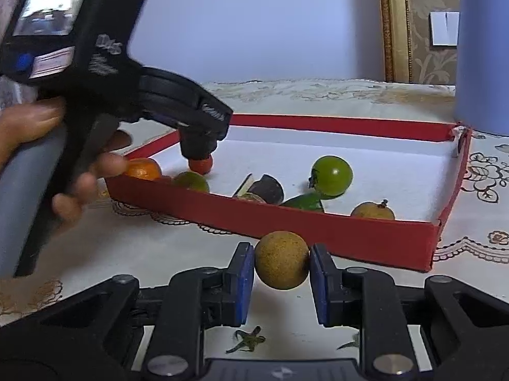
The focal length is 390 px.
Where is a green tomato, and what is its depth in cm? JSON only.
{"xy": [332, 176], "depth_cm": 31.7}
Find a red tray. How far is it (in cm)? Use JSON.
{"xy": [398, 243], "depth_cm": 22.2}
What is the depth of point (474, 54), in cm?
43.0
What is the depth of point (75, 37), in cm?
15.5
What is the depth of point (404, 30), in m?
0.932
